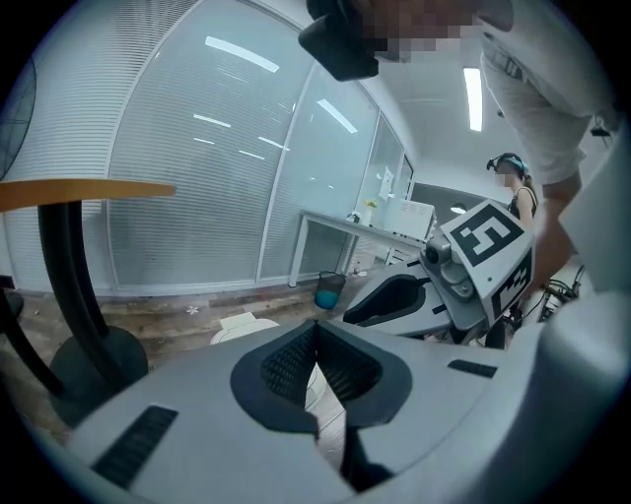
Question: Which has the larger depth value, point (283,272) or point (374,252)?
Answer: Point (374,252).

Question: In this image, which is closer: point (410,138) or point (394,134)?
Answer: Point (394,134).

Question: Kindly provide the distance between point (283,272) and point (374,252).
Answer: About 1.62 m.

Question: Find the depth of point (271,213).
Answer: About 1.12 m.

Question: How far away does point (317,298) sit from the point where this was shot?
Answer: About 1.20 m.

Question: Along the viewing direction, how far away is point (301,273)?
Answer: About 1.52 m.

